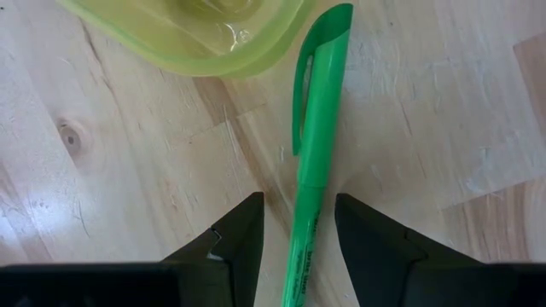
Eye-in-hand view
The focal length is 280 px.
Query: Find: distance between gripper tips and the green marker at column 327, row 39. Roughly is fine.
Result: 0.06 metres
